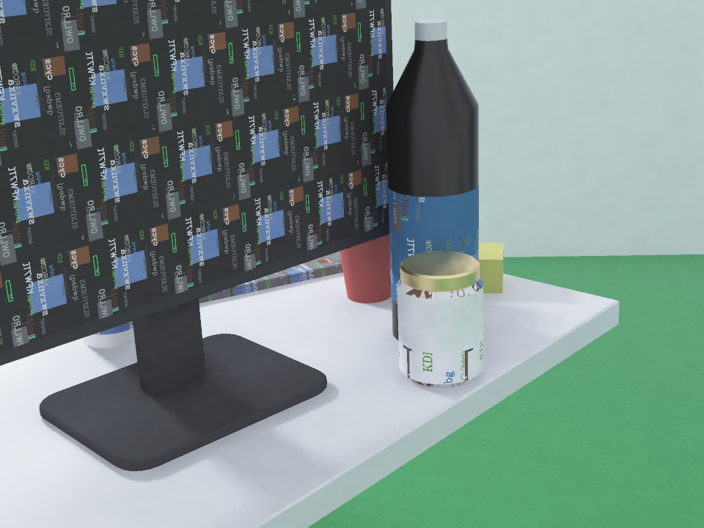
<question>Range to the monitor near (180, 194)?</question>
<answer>0.909m</answer>
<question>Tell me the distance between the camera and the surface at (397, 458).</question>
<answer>0.891m</answer>
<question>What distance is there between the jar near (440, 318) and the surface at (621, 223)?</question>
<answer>3.140m</answer>
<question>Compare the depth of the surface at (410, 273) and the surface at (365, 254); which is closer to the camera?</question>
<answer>the surface at (410, 273)</answer>
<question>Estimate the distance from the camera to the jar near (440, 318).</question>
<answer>0.941m</answer>
